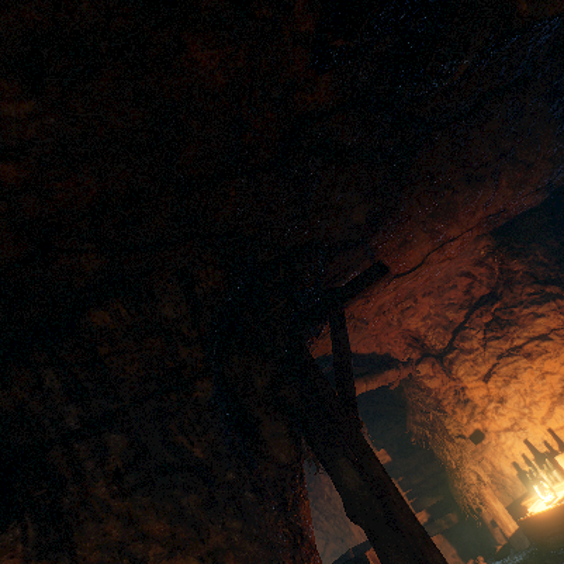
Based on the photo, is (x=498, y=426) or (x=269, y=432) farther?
(x=498, y=426)

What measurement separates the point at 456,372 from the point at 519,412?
1.38 m

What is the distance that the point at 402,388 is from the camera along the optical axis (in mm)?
8685

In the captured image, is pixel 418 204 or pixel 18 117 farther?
pixel 418 204

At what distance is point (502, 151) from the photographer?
499 cm

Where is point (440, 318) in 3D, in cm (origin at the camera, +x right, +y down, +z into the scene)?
(307, 71, 829)

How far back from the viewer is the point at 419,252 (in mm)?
6019

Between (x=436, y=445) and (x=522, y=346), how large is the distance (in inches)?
99.4

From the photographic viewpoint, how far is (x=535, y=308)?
7.30 m

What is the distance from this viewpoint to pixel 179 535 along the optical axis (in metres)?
3.54

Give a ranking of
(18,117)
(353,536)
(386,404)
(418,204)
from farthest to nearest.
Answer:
(353,536) → (386,404) → (418,204) → (18,117)

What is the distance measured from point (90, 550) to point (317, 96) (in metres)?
3.52

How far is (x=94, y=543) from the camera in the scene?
10.7 ft

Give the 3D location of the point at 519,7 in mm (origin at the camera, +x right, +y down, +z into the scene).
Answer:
(1571, -1785, 2949)

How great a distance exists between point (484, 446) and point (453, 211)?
493 cm

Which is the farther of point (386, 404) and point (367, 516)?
point (386, 404)

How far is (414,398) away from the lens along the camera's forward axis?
8519 mm

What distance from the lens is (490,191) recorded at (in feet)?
19.1

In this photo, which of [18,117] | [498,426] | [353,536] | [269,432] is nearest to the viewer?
[18,117]

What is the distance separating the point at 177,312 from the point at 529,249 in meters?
6.06

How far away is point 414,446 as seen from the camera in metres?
9.29

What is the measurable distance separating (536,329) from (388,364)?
8.92ft

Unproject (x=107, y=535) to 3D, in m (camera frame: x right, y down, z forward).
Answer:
(-1.27, 1.88, 3.34)
